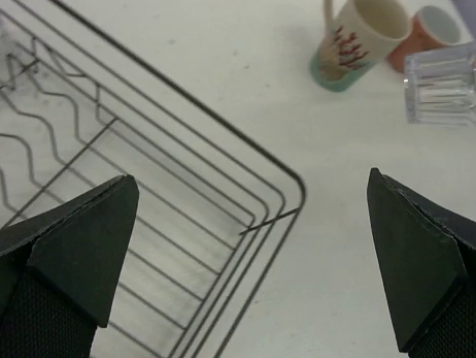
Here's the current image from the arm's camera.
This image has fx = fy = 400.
[request] one word, left or right: which side of the rack @ (74, 114) is the cup on in the picture?
[reply] Right.
[request] To put the rack @ (74, 114) at the cup, which way in the frame must it move? Answer with up or down.
[reply] Up.
